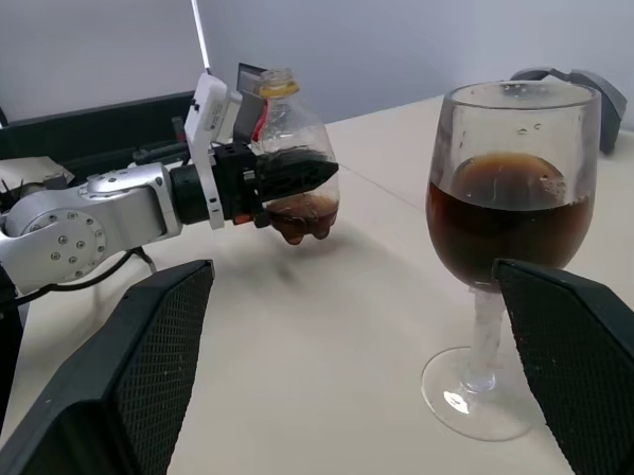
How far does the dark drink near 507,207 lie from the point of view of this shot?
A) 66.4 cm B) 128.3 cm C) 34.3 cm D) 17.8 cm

D

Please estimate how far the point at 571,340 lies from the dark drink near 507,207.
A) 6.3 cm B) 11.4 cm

B

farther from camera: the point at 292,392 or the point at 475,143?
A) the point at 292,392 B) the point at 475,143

A

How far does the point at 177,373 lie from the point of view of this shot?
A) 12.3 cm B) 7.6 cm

B

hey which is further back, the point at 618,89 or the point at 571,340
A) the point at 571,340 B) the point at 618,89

B

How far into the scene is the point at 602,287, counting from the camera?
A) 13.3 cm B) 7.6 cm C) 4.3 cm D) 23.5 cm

B

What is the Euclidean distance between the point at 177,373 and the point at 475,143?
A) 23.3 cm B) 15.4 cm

B

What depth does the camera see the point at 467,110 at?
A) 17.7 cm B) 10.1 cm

A

